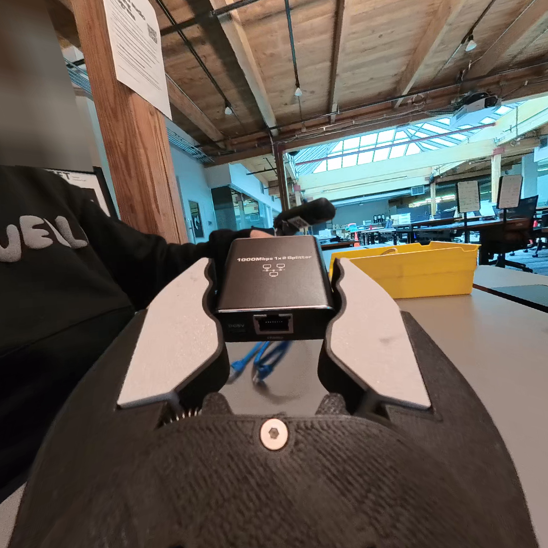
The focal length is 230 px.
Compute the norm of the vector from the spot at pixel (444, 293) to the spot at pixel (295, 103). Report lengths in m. 5.196 m
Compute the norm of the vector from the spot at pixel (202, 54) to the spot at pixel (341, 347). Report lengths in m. 4.331 m
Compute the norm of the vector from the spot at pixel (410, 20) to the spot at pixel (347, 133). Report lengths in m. 1.928 m
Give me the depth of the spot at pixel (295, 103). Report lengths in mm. 4461 mm
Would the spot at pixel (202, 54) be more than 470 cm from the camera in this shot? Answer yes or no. no
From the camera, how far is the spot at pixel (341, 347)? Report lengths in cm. 7.4 cm
